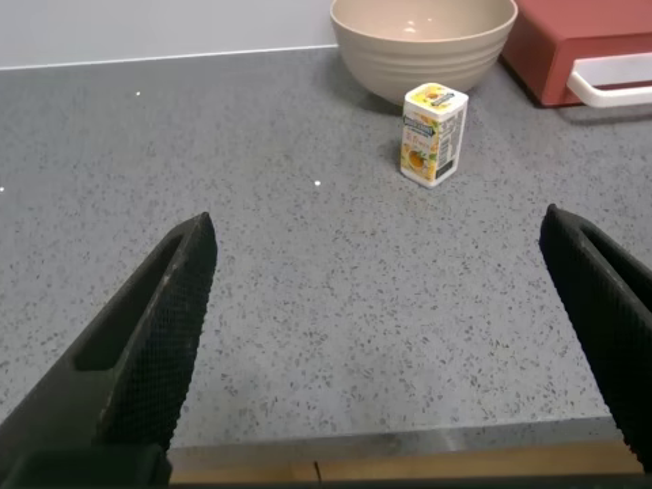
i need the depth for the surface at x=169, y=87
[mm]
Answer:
588 mm
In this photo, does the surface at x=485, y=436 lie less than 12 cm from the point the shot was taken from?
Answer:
No
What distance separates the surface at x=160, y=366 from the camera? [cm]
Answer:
8.4 cm
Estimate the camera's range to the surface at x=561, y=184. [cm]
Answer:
39.5 cm
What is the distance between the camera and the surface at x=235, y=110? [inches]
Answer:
20.9 in
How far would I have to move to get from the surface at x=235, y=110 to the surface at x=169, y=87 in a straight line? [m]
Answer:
0.124 m
